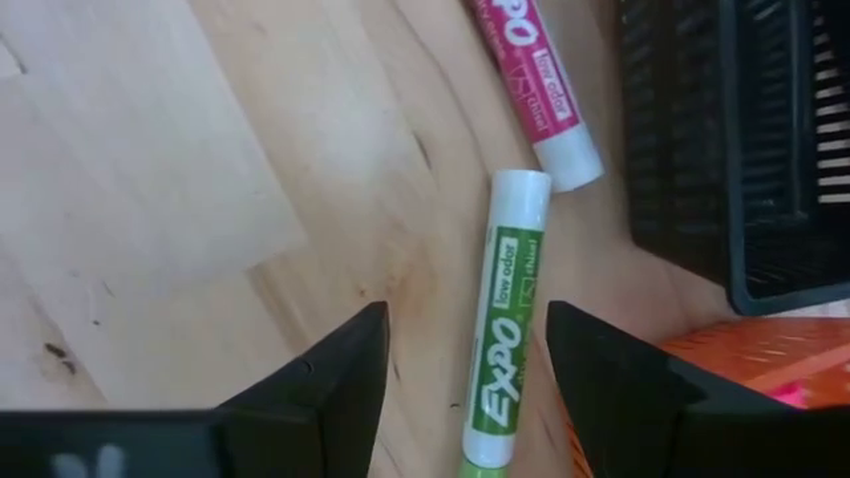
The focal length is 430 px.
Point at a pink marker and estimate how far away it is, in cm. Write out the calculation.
Pixel: (577, 150)
Edge pixels: (512, 99), (566, 76)
Size in pixels = √((566 − 512)² + (99 − 76)²) = 59 px
True size ≈ 1.7 cm
Distance from the camera = focal length × true size / size in pixels = 430 × 1.7 / 59 = 12.4 cm
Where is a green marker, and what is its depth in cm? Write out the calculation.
Pixel: (521, 186)
Edge pixels: (477, 321), (528, 328)
Size in pixels = √((528 − 477)² + (328 − 321)²) = 51 px
True size ≈ 1.6 cm
Distance from the camera = focal length × true size / size in pixels = 430 × 1.6 / 51 = 13.5 cm
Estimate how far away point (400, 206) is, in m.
0.138
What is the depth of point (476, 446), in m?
0.135
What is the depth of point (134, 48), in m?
0.117
